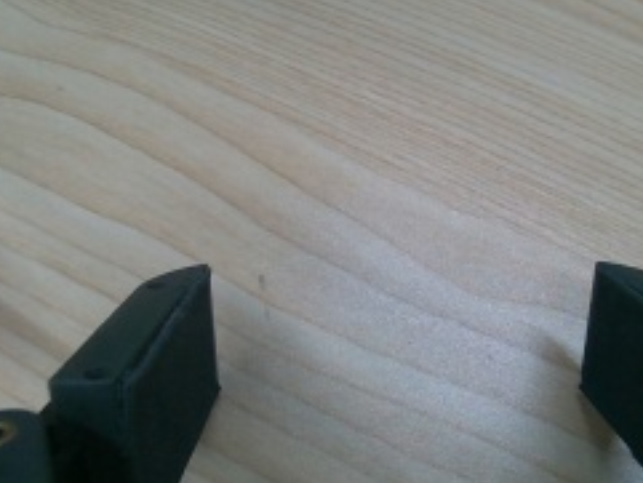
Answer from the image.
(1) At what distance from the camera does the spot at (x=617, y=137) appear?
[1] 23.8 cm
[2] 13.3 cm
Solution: 2
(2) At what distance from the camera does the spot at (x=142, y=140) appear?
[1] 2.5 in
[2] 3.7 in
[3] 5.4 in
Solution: 3
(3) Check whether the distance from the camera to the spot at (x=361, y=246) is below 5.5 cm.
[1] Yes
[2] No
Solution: 2
